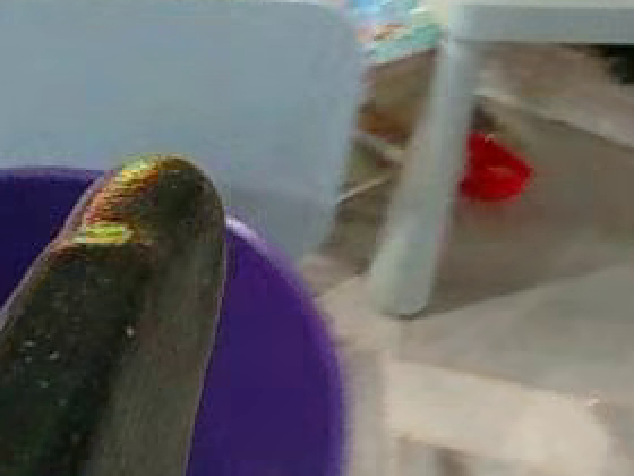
Camera-to-point (426, 279) range, in metres?
Around 1.175 m

What's the straight distance from point (64, 345) over to point (435, 139), in metres?
Around 0.981 m

Can you tell if point (435, 139) is closer to the camera than point (370, 270)? Write 1 for yes and 0 for no.
1

Along the viewing direction, how far away is point (64, 345), in metres?
Around 0.068 m

Which has more distance from the camera: point (340, 53) or point (166, 218)?
Point (340, 53)

From where this photo was taken, how far away is point (397, 23), in metres?
Around 1.086 m

How long would a straight line from point (340, 53) to point (166, 218) be, in metres?
Around 0.495 m

How long would a straight line from point (397, 23) to point (370, 270) be, in metres?
Around 0.327 m

